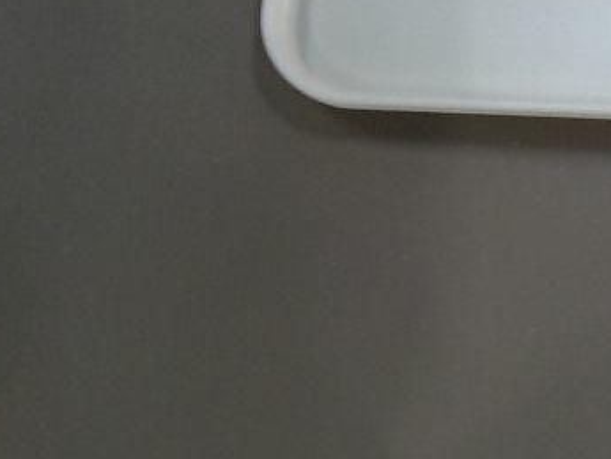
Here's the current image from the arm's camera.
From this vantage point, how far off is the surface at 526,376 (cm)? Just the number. 27.1
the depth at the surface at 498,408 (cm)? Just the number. 27.0
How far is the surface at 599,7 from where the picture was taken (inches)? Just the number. 11.6
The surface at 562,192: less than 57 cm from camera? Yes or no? Yes
